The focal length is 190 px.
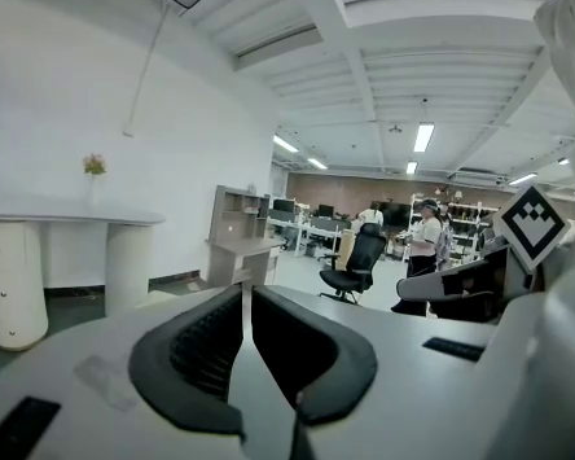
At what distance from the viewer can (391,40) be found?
1.081 m

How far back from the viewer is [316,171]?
499.2cm

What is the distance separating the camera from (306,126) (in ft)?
11.847

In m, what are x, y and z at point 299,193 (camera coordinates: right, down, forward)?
(0.348, -0.967, 5.281)

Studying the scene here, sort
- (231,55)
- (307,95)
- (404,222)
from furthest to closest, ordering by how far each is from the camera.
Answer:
1. (404,222)
2. (307,95)
3. (231,55)

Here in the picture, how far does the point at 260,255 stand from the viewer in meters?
2.428

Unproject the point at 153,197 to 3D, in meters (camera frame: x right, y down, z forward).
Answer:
(-1.072, -0.230, 1.320)

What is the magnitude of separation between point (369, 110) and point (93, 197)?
3.187m

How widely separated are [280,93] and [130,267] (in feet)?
9.368

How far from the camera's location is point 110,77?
724 mm

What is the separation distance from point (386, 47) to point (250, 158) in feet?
6.389

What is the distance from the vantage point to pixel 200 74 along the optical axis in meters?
1.343

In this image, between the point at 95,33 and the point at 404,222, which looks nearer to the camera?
the point at 95,33

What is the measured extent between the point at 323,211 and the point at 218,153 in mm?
3318

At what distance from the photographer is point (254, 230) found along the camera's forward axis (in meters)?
2.496

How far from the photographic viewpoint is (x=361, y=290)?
7.198 feet

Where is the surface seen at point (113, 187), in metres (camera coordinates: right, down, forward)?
(-1.220, -0.257, 1.015)

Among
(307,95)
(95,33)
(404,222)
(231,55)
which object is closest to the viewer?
(95,33)

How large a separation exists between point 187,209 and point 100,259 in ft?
2.834

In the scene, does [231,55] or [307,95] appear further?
[307,95]

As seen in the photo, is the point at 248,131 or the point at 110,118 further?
the point at 248,131

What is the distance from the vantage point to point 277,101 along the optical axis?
99.97 inches

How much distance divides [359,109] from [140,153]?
3.033 m
